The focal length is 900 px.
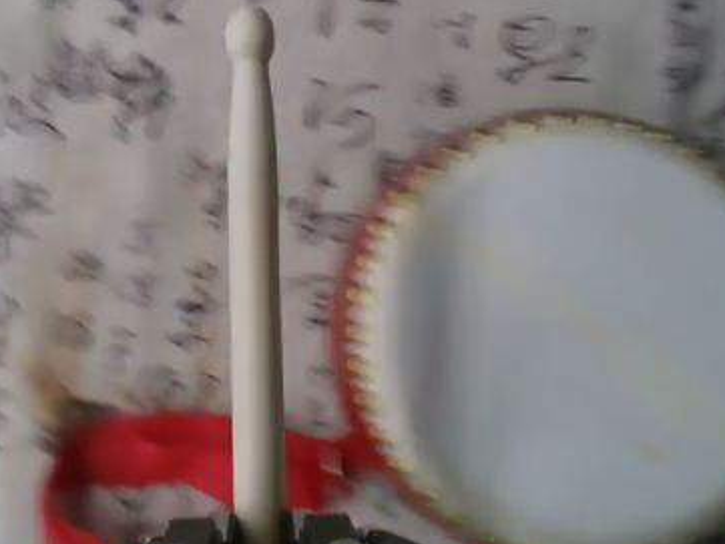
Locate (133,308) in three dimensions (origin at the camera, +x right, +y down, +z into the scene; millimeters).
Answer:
(-113, 18, 441)

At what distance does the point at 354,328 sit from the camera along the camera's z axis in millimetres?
338

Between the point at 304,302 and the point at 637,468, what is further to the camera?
the point at 304,302

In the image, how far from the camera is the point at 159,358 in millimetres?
440

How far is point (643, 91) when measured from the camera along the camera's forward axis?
17.56 inches

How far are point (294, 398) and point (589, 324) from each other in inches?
6.50

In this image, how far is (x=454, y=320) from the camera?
33.0 centimetres

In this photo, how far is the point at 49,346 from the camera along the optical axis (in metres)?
0.438

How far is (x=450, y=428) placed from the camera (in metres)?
0.328

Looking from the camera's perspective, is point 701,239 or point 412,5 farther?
point 412,5

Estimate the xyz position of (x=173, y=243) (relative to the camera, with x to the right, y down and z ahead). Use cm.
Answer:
(-9.4, -1.4, 44.3)

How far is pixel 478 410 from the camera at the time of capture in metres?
0.329

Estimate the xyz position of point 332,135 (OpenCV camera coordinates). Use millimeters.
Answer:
(-15, -67, 447)

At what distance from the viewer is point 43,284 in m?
0.440

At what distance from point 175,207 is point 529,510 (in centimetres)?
22.3

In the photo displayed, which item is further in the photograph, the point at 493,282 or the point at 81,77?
the point at 81,77

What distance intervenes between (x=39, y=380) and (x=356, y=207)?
17.9 cm

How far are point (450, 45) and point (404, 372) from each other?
0.193 m

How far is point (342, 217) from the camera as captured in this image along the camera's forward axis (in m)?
0.447

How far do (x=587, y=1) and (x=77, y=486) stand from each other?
0.340 m

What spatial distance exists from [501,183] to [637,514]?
0.415 feet
